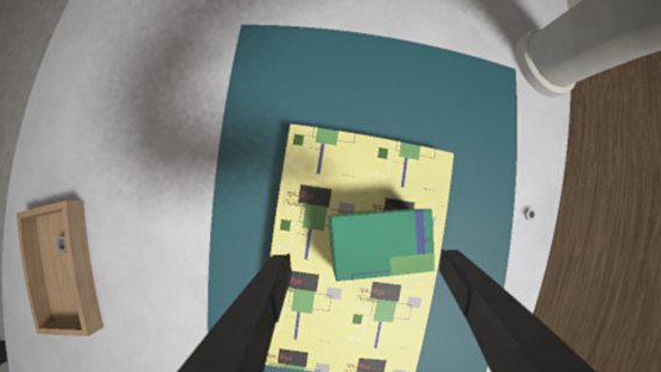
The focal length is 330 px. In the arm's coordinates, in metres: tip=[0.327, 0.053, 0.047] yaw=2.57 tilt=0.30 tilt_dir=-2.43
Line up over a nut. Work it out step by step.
Nut: at (532, 214)
Going straight down, the gripper lands at: (349, 245)
Error right in the picture ~ 0.223 m
Error up in the picture ~ 0.019 m
Picture right, in the arm's axes = (cos(yaw), sin(yaw)) = (cos(2.57), sin(2.57)) = (-0.841, 0.541)
Picture up, in the arm's axes = (-sin(yaw), cos(yaw)) = (-0.541, -0.841)
Move = error right * picture right + error up * picture up = 0.223 * (-0.841, 0.541) + 0.019 * (-0.541, -0.841) = (-0.198, 0.105) m
Goal = tip + move = (0.327, 0.053) + (-0.198, 0.105) = (0.129, 0.158) m
Distance to move = sqrt((-0.198)**2 + 0.105**2) = 0.224 m
Lined up before the move (within 0.02 m)? 0.224 >= 0.02, so no
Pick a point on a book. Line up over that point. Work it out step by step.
Book: at (358, 309)
Going straight down, the gripper lands at: (349, 245)
Error right in the picture ~ 0.013 m
Error up in the picture ~ -0.065 m
Picture right, in the arm's axes = (cos(yaw), sin(yaw)) = (cos(2.57), sin(2.57)) = (-0.841, 0.541)
Picture up, in the arm's axes = (-sin(yaw), cos(yaw)) = (-0.541, -0.841)
Move = error right * picture right + error up * picture up = 0.013 * (-0.841, 0.541) + (-0.065) * (-0.541, -0.841) = (0.024, 0.062) m
Goal = tip + move = (0.327, 0.053) + (0.024, 0.062) = (0.351, 0.115) m
Distance to move = sqrt(0.024**2 + 0.062**2) = 0.066 m
Lined up before the move (within 0.02 m)? 0.066 >= 0.02, so no
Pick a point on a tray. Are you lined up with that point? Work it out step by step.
Tray: at (55, 270)
Going straight down, the gripper lands at: (349, 245)
Error right in the picture ~ -0.354 m
Error up in the picture ~ -0.034 m
Picture right, in the arm's axes = (cos(yaw), sin(yaw)) = (cos(2.57), sin(2.57)) = (-0.841, 0.541)
Picture up, in the arm's axes = (-sin(yaw), cos(yaw)) = (-0.541, -0.841)
Move = error right * picture right + error up * picture up = -0.354 * (-0.841, 0.541) + (-0.034) * (-0.541, -0.841) = (0.316, -0.163) m
Goal = tip + move = (0.327, 0.053) + (0.316, -0.163) = (0.643, -0.110) m
Distance to move = sqrt(0.316**2 + (-0.163)**2) = 0.356 m
Lined up (within 0.02 m)? 0.356 >= 0.02, so no
